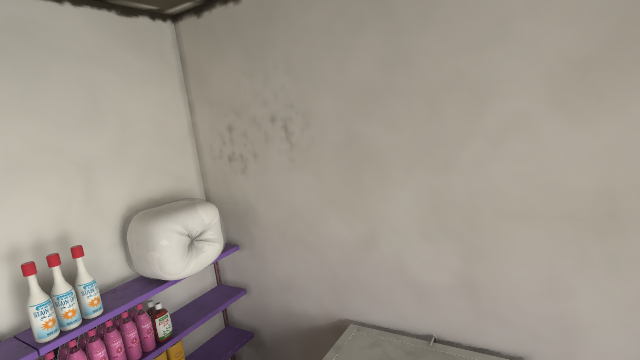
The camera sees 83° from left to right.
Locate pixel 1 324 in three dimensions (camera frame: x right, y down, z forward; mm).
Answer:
(-1125, 511, 1272)

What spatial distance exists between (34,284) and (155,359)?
60.2 cm

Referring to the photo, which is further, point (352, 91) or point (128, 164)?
point (128, 164)

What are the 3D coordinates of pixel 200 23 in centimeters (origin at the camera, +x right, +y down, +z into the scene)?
(-59.3, -77.6, 178.6)

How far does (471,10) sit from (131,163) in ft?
5.052

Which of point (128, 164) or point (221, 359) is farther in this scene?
point (221, 359)

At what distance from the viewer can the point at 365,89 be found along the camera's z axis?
1420 millimetres

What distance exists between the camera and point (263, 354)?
2.081 m

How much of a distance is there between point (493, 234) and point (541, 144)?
0.349 meters

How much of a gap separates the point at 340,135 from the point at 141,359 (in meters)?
1.243

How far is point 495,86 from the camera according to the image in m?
1.188

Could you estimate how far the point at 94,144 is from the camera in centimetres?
154.2

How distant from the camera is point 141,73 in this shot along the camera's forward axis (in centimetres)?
172.6

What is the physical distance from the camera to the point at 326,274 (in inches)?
67.67

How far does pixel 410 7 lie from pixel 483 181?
2.184 feet

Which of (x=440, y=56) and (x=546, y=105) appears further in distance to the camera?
(x=440, y=56)

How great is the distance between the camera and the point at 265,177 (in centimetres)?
178.4

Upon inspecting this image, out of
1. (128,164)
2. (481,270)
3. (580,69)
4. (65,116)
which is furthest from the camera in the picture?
(128,164)

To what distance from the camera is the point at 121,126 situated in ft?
5.386

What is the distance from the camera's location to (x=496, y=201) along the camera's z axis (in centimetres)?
126.2

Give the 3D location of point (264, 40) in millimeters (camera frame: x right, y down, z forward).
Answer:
(-249, -625, 1614)

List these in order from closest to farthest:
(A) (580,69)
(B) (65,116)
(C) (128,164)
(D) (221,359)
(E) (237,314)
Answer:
(A) (580,69) < (B) (65,116) < (C) (128,164) < (D) (221,359) < (E) (237,314)

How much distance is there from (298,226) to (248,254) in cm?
40.5
